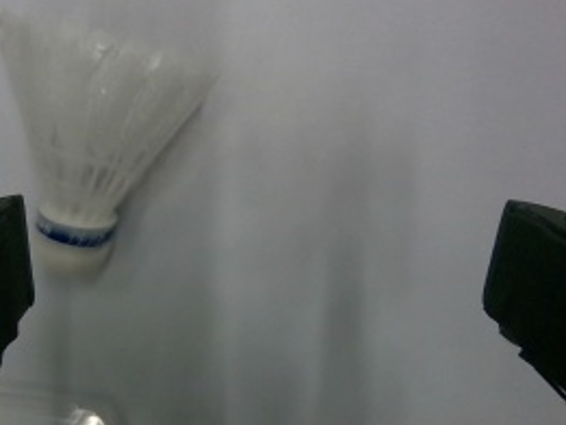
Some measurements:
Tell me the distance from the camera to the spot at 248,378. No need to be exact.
0.17 meters.

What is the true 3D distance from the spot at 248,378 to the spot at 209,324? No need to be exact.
0.02 meters.

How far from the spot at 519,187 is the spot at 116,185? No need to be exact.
0.14 meters.

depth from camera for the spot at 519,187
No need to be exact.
0.17 meters.

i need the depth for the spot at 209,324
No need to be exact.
0.17 meters.

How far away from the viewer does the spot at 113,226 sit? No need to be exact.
0.15 meters.

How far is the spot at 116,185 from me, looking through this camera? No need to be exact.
0.16 meters.

